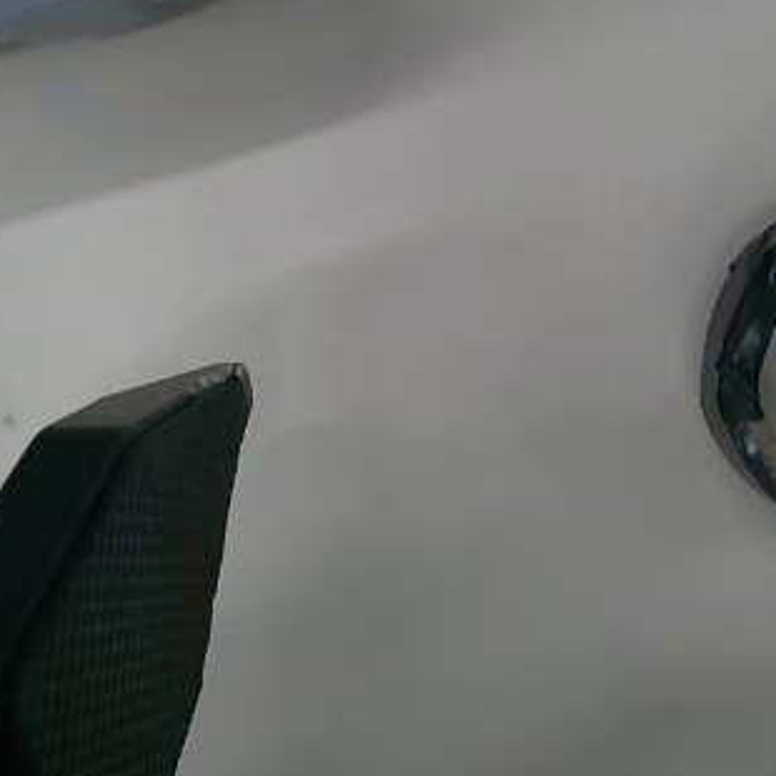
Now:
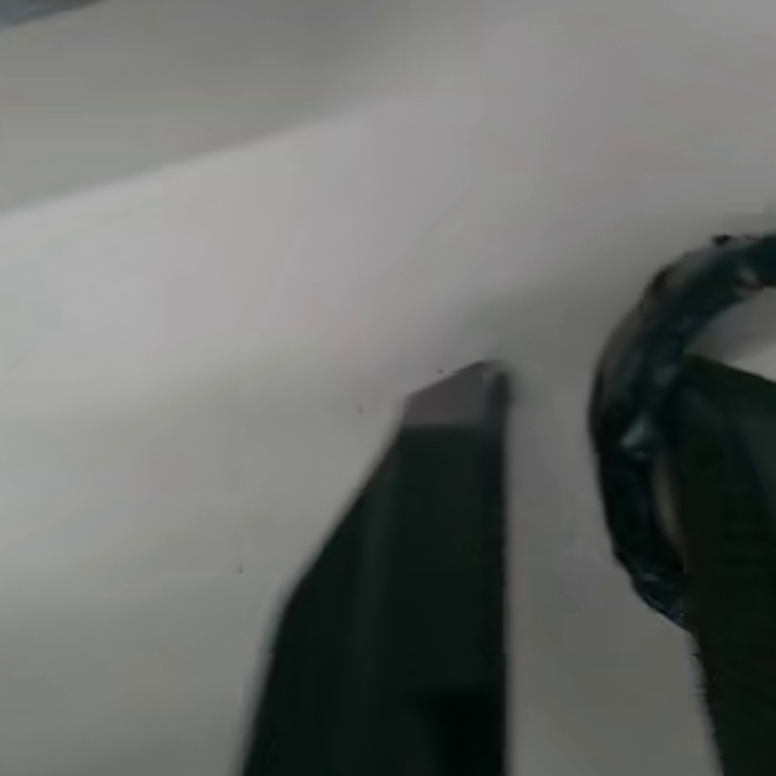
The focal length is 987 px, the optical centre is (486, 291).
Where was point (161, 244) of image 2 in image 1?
[237, 219]
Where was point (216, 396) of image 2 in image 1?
[285, 349]
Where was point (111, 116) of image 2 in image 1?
[195, 111]
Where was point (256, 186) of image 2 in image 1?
[318, 168]
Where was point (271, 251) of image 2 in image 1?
[331, 223]
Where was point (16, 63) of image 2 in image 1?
[114, 69]
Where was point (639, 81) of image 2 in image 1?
[637, 74]
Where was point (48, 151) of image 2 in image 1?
[141, 142]
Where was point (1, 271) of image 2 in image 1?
[98, 246]
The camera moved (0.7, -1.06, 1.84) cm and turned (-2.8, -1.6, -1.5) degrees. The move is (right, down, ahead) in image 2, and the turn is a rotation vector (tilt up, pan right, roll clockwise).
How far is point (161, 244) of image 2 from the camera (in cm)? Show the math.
In image 1: (237, 219)
Lens distortion: small
Corrected for the turn = (237, 219) rotated by (2.8, 1.6, 1.5) degrees = (268, 165)
Shift in x = 268 - 161 = 107 px
Pixels from centre = 268 - 486 = -218 px
Depth = (focal length * move right - pixels from centre * move ahead) / shift = (987 * 0.7 - (-218) * 1.84) / 107 = (690.9 - (-401.12)) / 107 = 1092.02 / 107 = 10.2 cm
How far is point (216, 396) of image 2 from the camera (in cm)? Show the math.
In image 1: (285, 349)
Lens distortion: small
Corrected for the turn = (285, 349) rotated by (2.8, 1.6, 1.5) degrees = (313, 296)
Shift in y = 296 - 396 = -100 px
Pixels from centre = 296 - 291 = 5 px
Depth = (focal length * move down - pixels from centre * move ahead) / shift = (987 * (-1.06) - 5 * 1.84) / (-100) = (-1046.22 - 9.2) / (-100) = -1055.42 / (-100) = 10.6 cm
